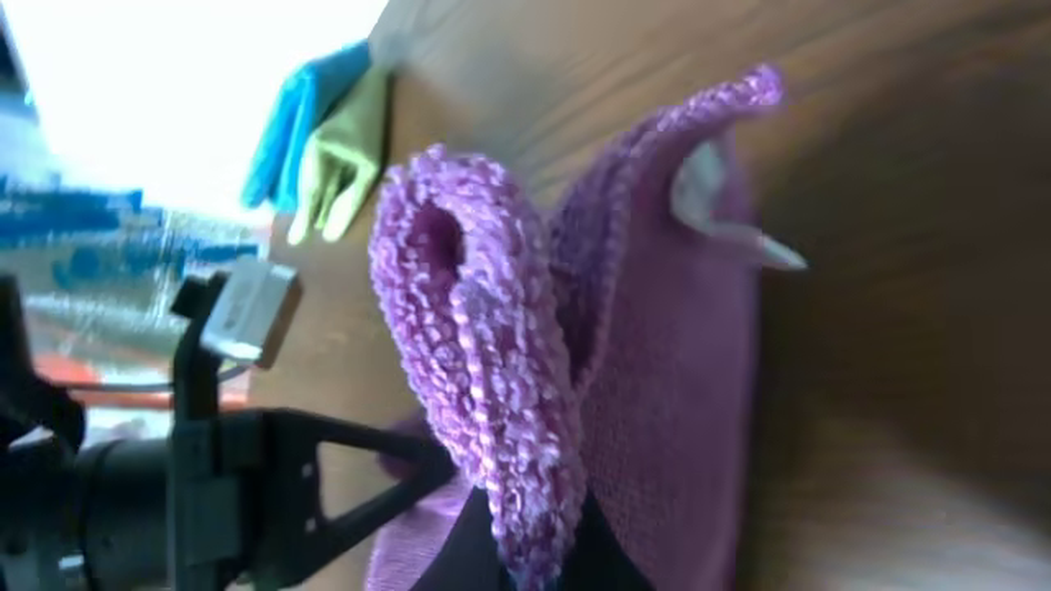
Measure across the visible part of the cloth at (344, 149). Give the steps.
Real size: about 15.3 cm
Opposite edges: (323, 236), (364, 72)
Apparent size = sqrt((364 - 323)^2 + (236 - 72)^2) = 169 px
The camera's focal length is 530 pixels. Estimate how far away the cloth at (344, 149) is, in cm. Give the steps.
Depth = focal length * real size / apparent size = 530 * 15.3 / 169 = 48.0 cm
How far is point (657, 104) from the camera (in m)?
0.190
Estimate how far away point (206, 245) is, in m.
1.014
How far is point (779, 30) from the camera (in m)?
0.154
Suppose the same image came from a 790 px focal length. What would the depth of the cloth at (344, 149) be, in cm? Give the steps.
Depth = focal length * real size / apparent size = 790 * 15.3 / 169 = 71.5 cm
